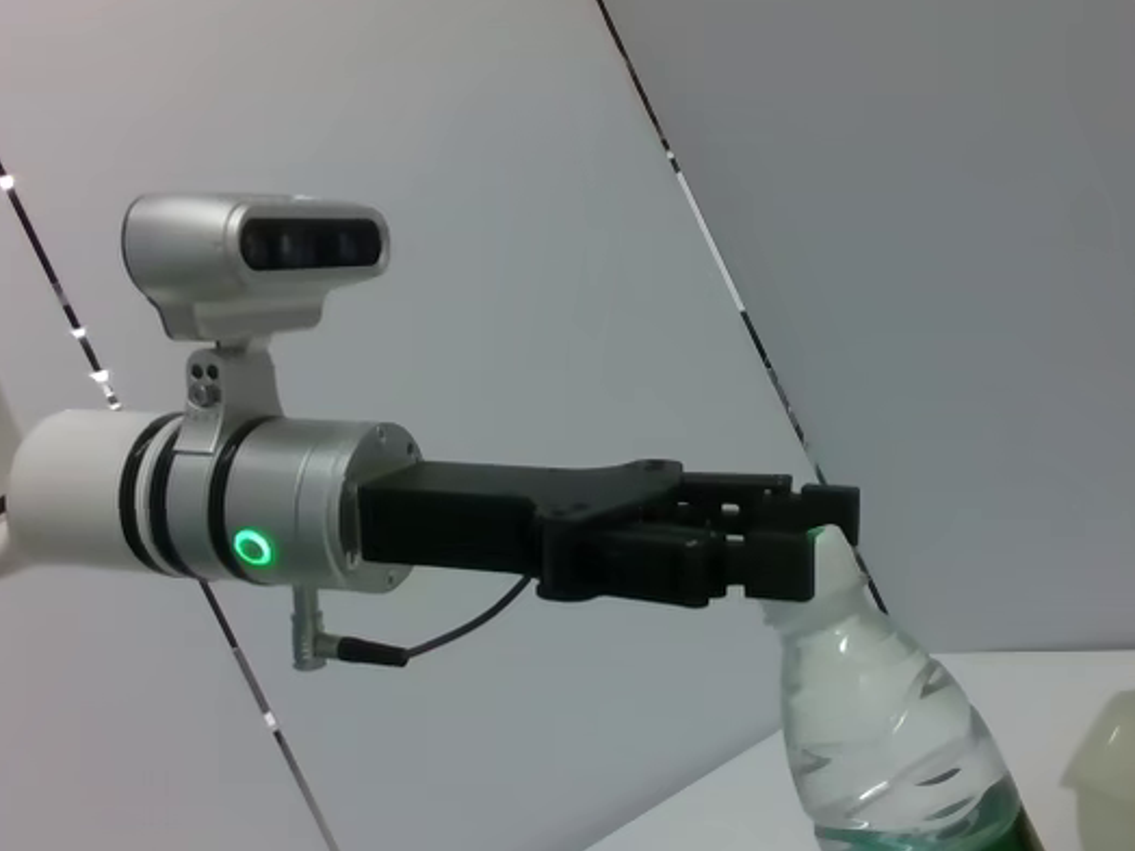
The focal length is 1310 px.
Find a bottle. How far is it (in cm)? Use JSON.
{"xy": [906, 789], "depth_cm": 37.4}
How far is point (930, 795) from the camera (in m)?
0.374
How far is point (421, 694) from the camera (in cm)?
83.8
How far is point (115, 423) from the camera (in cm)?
44.5
